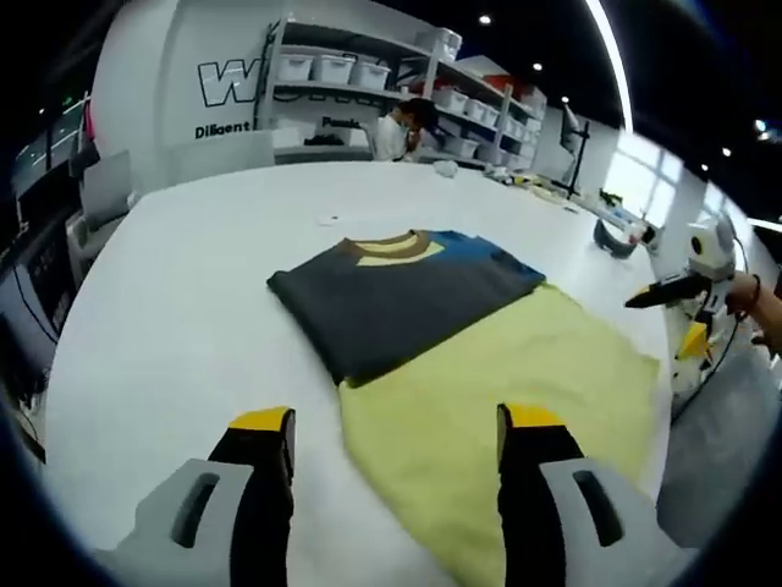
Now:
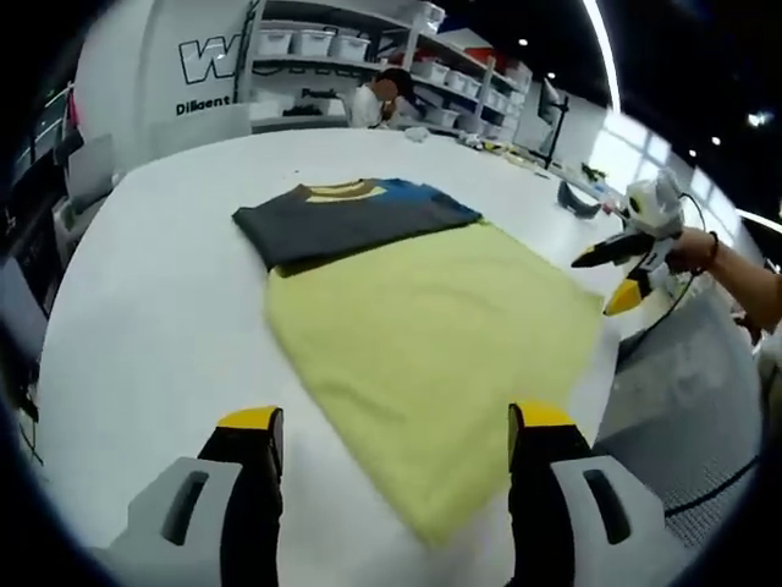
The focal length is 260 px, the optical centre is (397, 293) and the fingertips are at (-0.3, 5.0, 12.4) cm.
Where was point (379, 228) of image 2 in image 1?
[449, 305]
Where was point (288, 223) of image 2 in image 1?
[342, 298]
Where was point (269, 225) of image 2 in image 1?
[318, 302]
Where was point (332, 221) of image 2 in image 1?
[395, 297]
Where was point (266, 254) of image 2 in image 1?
[324, 351]
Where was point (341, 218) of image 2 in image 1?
[402, 290]
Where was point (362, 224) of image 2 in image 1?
[429, 300]
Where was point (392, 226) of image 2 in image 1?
[463, 302]
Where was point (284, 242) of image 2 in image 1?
[342, 332]
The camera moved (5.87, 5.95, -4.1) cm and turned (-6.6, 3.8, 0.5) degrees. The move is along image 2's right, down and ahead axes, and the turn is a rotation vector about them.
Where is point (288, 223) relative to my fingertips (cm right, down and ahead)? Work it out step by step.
Same point in image 1: (342, 298)
Lens distortion: too large to triangulate
Depth ≈ 27.6 cm
Right of the camera ≈ -12.6 cm
Down from the camera ≈ -8.1 cm
From the fingertips = (right, down, depth) - fingertips = (-12.6, -8.1, 27.6) - (-0.3, 5.0, 12.4) = (-12.3, -13.1, 15.2) cm
If I closed now, would that point be between the fingertips? no
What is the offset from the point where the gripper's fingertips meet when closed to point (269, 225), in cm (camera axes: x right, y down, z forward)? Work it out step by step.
Same point in image 1: (318, 302)
Lens distortion: too large to triangulate
Depth ≈ 26.3 cm
Right of the camera ≈ -14.6 cm
Down from the camera ≈ -7.7 cm
From the fingertips = (right, down, depth) - fingertips = (-14.6, -7.7, 26.3) - (-0.3, 5.0, 12.4) = (-14.3, -12.7, 13.9) cm
If I closed now, would that point be between the fingertips? no
